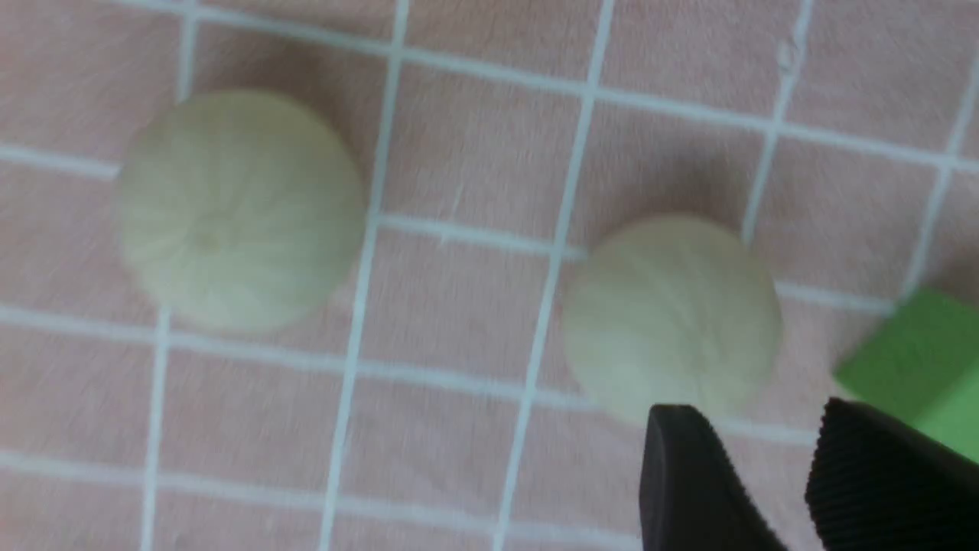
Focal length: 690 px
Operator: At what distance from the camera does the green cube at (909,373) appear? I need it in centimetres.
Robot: Approximately 18 cm.
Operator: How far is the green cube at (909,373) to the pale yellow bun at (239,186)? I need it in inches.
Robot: Looks like 7 in.
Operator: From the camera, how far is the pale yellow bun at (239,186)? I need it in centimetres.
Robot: About 17 cm.
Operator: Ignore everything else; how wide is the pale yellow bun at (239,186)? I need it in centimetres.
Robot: About 6 cm across.
